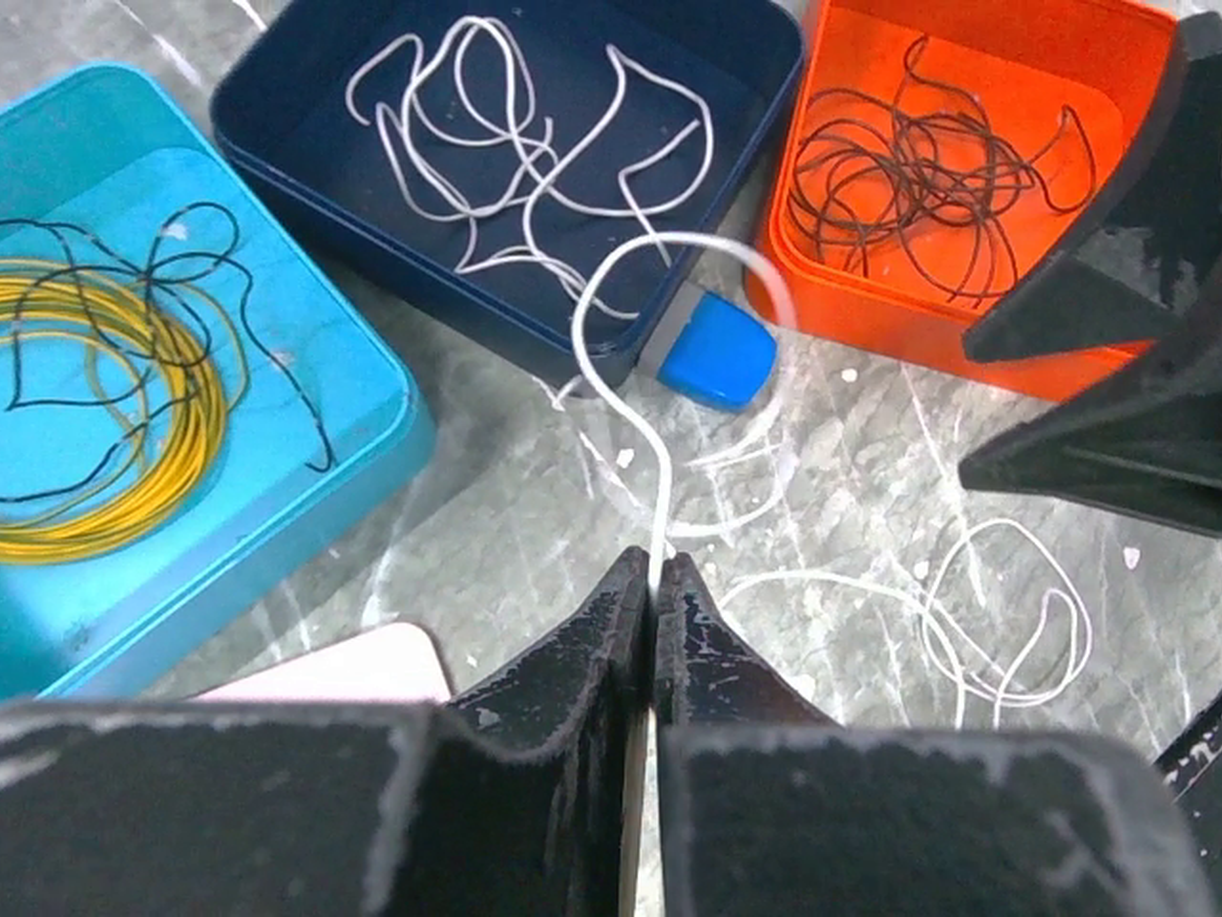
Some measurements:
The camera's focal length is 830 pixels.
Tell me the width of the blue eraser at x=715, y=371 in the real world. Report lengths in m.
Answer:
Roughly 0.042 m.
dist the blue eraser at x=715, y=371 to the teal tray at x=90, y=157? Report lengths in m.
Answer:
Roughly 0.269 m.
